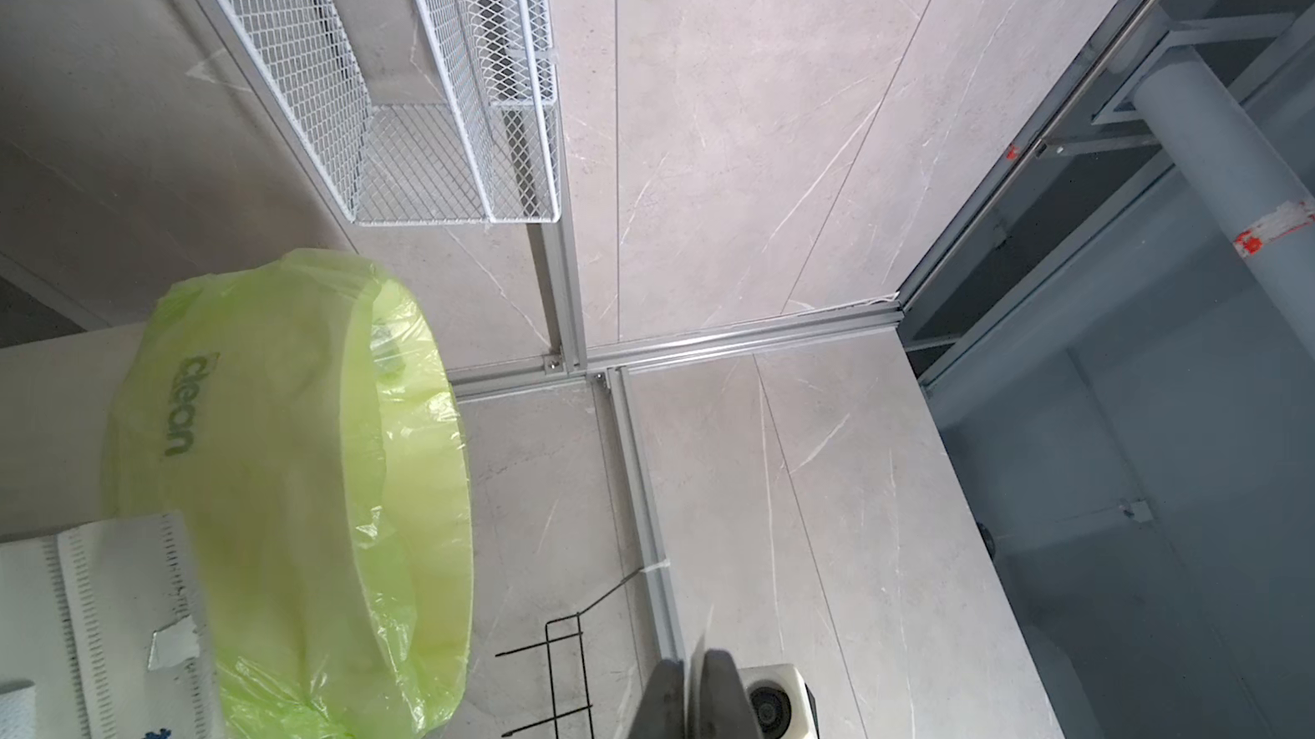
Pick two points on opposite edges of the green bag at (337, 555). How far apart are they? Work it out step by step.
Physical size ≈ 25.6 cm
Edge pixels: (197, 278), (427, 732)
Size in the image = √((427 - 197)² + (732 - 278)²) = 509 px
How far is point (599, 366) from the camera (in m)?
0.821
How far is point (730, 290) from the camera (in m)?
0.772
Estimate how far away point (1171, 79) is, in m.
1.708
